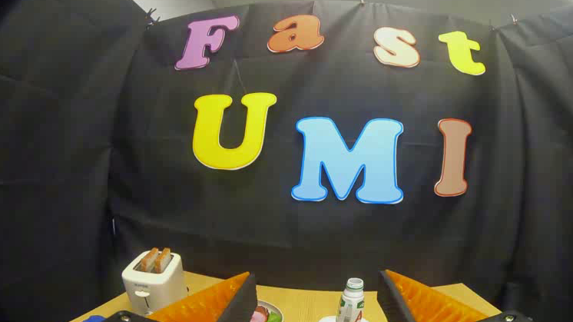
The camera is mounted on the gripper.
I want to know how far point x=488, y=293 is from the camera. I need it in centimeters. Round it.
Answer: 45
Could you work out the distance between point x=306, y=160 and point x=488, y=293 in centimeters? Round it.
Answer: 69
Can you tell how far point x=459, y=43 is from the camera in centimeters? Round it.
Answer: 53
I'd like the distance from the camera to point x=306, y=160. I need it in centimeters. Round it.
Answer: 57
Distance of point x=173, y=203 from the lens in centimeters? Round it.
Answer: 63
